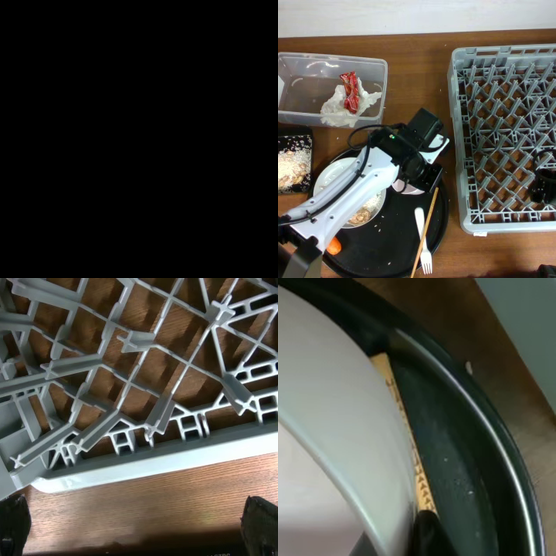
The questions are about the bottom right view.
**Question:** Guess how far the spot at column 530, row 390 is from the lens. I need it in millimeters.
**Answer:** It's 210 millimeters away.

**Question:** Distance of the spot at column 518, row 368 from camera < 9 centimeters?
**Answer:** Nope

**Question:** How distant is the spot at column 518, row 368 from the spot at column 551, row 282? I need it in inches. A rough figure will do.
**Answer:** About 3 inches apart.

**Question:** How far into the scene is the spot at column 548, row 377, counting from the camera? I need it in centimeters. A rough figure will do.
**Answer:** It's roughly 19 centimeters from the lens.

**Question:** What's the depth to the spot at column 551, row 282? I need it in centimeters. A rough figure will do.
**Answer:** Somewhere near 13 centimeters.

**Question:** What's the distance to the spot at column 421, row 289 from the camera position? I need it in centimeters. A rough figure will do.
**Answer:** About 18 centimeters.

